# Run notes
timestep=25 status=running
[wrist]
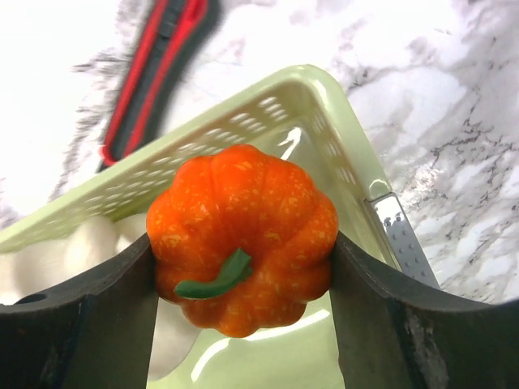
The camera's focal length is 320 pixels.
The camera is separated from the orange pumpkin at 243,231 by 11.0 cm.
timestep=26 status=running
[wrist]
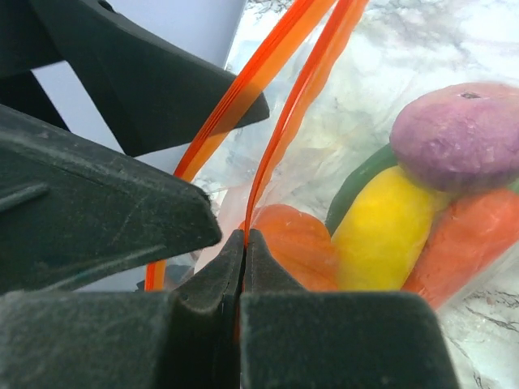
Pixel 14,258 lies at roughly 7.7 cm from the camera.
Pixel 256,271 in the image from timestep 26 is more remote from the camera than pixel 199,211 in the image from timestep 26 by 2.7 cm.
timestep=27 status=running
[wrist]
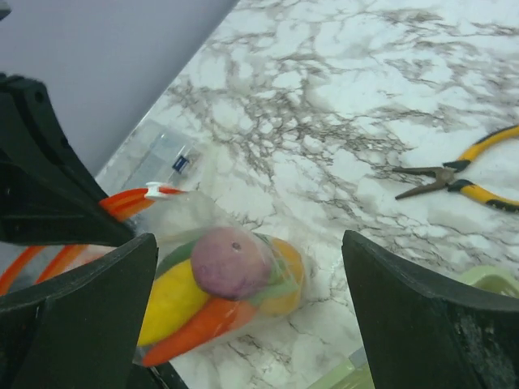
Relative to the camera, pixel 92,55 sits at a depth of 60.9 cm.
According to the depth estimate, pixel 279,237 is 43.7 cm from the camera.
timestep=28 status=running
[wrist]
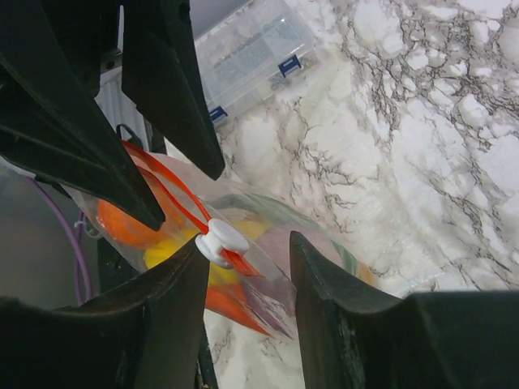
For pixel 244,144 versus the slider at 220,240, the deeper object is pixel 244,144.
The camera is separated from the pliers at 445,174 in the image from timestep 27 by 36.9 cm.
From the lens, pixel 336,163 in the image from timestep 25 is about 18.2 cm away.
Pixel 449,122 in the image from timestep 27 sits 40.3 cm from the camera.
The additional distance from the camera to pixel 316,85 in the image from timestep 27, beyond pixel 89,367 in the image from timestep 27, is 43.1 cm.
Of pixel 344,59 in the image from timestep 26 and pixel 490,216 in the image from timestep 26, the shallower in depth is pixel 490,216 in the image from timestep 26.
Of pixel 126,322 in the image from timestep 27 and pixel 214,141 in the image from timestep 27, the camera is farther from pixel 214,141 in the image from timestep 27.
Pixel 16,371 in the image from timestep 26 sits 3.0 cm from the camera.
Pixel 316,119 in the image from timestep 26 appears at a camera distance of 39.9 cm.
